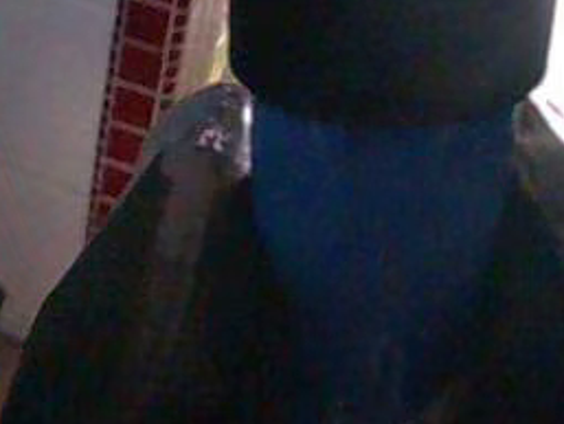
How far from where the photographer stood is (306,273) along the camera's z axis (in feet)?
0.232

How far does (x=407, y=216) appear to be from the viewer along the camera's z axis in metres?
0.066

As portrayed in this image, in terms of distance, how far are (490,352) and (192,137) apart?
0.101 feet

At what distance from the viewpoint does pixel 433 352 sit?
7.6 centimetres

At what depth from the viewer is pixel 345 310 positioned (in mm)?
71

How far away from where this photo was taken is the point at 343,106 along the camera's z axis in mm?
61

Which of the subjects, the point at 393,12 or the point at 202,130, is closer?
the point at 393,12

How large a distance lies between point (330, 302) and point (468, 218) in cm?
1.3

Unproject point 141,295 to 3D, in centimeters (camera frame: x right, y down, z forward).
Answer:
(-0.9, 0.5, 6.2)

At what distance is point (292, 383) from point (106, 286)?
2.1 centimetres

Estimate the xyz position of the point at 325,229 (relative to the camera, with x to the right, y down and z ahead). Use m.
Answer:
(0.003, 0.001, 0.068)

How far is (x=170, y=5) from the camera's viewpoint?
2.673 ft

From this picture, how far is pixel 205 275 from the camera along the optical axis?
0.211ft

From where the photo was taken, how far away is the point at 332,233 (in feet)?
0.221

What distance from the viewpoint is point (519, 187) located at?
7.3 cm

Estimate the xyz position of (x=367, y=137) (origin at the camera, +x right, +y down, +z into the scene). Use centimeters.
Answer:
(0.6, -0.5, 6.2)

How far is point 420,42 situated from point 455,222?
0.051 feet
